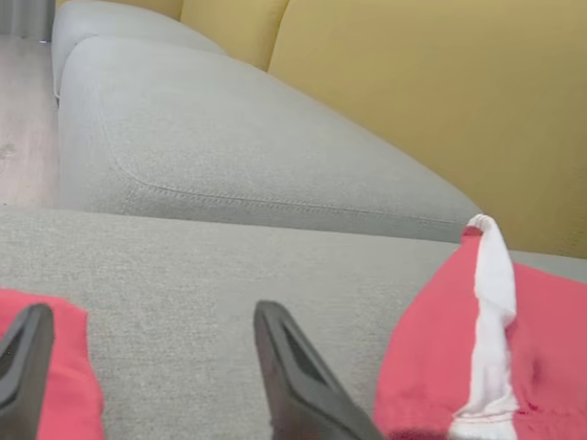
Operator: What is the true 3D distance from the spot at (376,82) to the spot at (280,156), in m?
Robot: Around 0.547 metres, point to point.
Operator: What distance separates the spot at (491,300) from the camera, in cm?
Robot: Roughly 29.7 centimetres from the viewpoint.
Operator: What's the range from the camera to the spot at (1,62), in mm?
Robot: I'd say 2320 millimetres.
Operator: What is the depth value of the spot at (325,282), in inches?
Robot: 13.7 inches, roughly.
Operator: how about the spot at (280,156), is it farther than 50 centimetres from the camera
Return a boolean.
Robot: true
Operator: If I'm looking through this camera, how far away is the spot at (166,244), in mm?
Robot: Somewhere near 341 millimetres.
